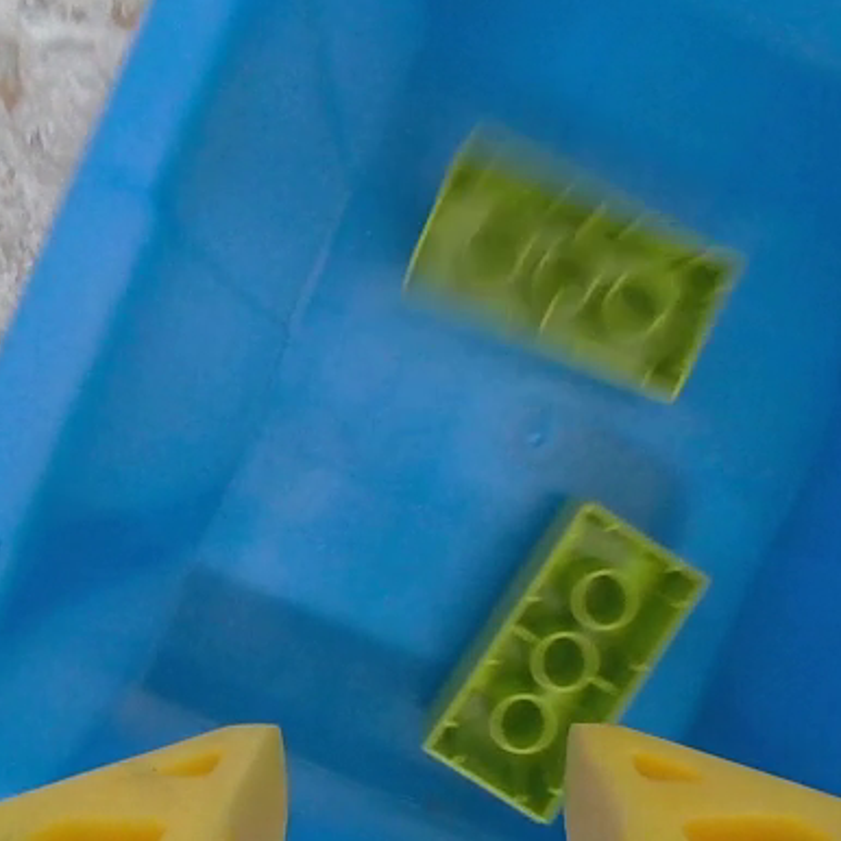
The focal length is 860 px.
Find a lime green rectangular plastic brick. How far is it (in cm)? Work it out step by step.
Position in the image: (602, 600)
Edges: (479, 783), (641, 536)
Size in pixels = sqrt((641 - 479)^2 + (783 - 536)^2) = 295 px
Actual size: about 6.3 cm
Distance from the camera = focal length * actual size / size in pixels = 860 * 6.3 / 295 = 18.4 cm
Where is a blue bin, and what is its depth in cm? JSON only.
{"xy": [249, 491], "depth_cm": 20.1}
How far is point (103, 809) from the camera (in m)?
0.07
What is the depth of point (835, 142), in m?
0.20
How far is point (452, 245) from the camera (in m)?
0.18
